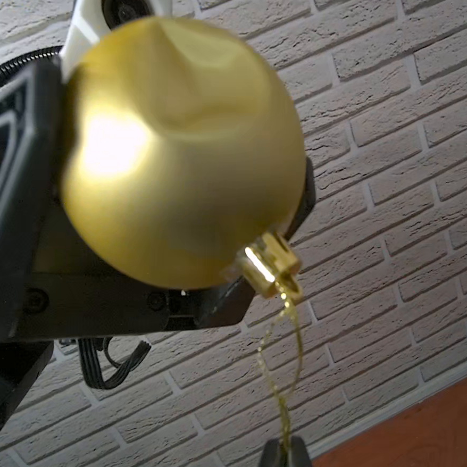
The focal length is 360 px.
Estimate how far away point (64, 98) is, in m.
0.080
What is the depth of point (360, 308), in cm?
66.6
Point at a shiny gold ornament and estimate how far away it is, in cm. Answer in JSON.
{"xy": [182, 176], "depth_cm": 7.3}
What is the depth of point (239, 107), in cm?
7.8
